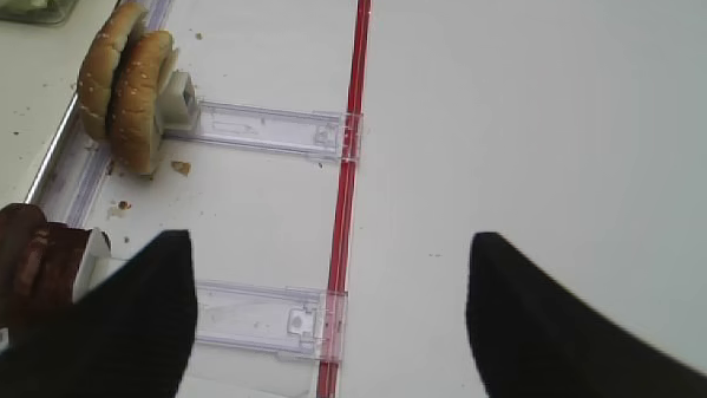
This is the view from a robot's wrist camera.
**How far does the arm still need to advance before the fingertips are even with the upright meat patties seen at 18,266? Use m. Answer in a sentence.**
Along where the gripper points, the separation between its tips and the upright meat patties seen at 18,266 is 0.133 meters.

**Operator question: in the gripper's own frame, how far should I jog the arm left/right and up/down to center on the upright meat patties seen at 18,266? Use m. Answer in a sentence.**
To line the gripper up with the upright meat patties seen at 18,266 in its own frame, it should move 0.149 meters to the left and 0.094 meters down.

